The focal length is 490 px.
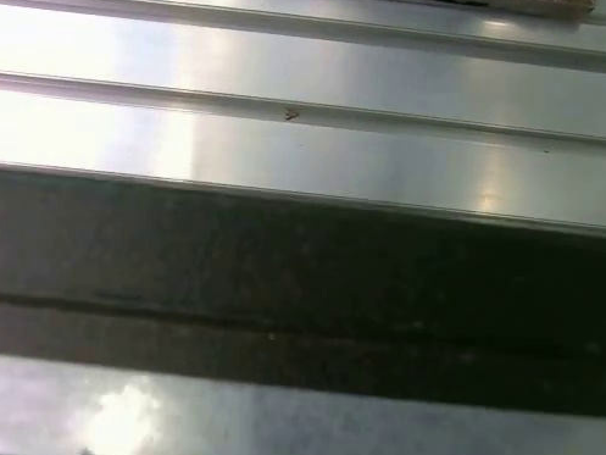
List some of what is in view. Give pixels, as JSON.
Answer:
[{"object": "case wall", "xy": [311, 284]}]

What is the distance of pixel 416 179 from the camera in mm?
214

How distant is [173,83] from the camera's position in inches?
8.48

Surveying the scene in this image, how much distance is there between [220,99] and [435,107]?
96 millimetres

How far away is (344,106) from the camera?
21.6 cm

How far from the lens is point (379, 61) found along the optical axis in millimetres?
219

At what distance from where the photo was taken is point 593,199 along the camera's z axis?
21.2 centimetres

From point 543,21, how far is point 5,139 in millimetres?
244

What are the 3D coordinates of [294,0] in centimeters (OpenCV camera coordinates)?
(-0.4, -10.1, 22.2)

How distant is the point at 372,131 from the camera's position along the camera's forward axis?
0.715ft

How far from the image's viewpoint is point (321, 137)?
21.7 cm

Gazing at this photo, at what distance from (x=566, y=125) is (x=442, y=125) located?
55mm

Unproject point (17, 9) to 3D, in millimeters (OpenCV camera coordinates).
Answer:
(-126, -96, 218)

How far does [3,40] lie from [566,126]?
251 mm

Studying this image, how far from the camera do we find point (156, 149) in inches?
8.39
